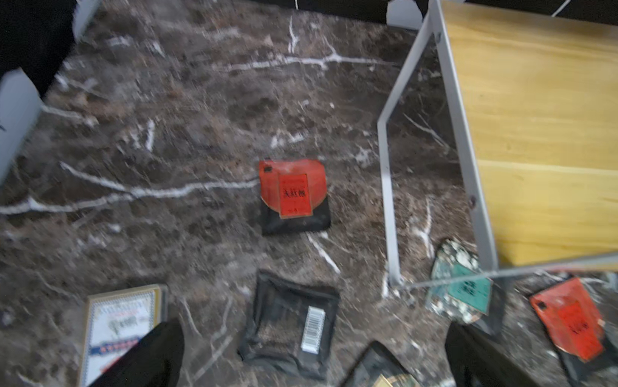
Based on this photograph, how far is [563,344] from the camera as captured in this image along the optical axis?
0.261 meters

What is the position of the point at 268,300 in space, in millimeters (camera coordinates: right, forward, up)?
(-40, 260, -101)

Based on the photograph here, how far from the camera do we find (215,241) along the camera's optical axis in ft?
0.924

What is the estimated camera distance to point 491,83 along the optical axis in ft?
0.557

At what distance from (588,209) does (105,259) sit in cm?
39.4

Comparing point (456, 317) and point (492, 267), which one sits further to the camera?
point (456, 317)

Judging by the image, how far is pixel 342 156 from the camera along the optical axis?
0.329 meters

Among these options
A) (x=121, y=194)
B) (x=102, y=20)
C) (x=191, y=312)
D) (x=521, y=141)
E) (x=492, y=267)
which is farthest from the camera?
(x=102, y=20)

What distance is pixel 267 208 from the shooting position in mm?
296

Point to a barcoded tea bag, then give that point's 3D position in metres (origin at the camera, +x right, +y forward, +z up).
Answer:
[293, 326], at (-0.014, 0.253, -0.122)

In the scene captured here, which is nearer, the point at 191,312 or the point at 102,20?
the point at 191,312

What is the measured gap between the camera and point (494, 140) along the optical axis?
153mm

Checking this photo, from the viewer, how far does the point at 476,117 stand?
0.158 metres

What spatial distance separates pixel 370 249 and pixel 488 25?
22.0cm

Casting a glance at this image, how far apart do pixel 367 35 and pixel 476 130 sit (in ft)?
1.075

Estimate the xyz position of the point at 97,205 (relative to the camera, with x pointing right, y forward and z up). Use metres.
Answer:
(-0.226, 0.287, -0.012)

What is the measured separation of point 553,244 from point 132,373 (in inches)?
7.46

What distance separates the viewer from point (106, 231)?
279 mm
